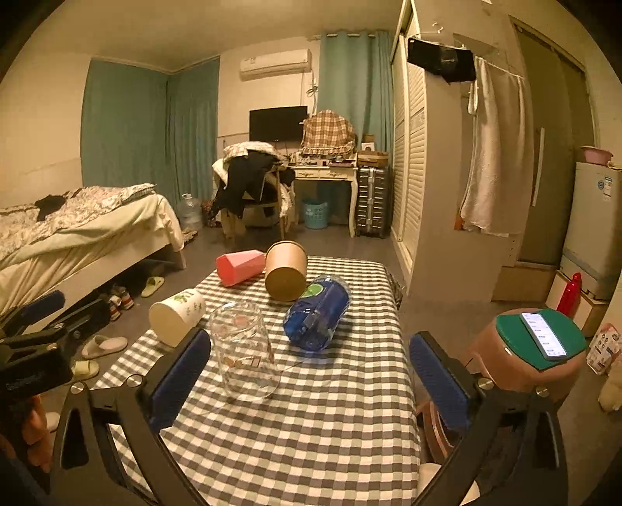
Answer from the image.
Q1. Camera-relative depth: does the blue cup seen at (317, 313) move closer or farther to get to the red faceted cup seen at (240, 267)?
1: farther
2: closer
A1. 1

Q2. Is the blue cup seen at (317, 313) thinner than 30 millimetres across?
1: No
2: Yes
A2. 1

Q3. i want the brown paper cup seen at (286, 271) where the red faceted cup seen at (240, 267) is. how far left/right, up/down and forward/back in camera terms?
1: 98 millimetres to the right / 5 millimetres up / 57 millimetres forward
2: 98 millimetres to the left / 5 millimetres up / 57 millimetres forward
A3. 2

